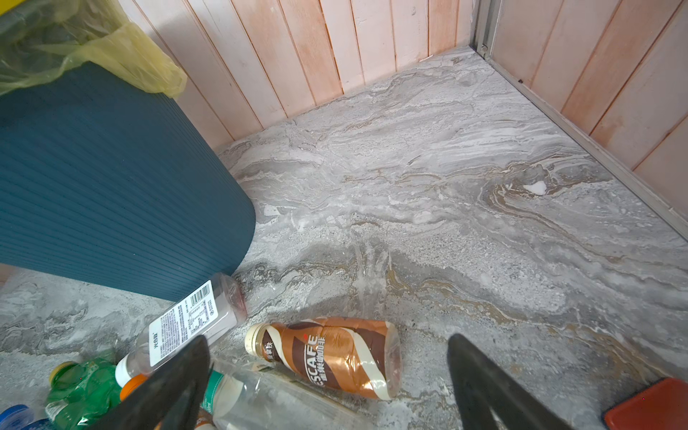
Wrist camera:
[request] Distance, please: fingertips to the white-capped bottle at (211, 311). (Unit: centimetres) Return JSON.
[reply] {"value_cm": 24.4}
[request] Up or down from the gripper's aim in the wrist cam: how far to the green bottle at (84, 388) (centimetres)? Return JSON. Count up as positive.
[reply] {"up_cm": -23.0}
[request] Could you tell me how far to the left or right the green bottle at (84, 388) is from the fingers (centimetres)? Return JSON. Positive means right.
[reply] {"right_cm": -29.5}
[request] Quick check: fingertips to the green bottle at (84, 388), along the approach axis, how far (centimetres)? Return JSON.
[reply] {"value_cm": 11.2}
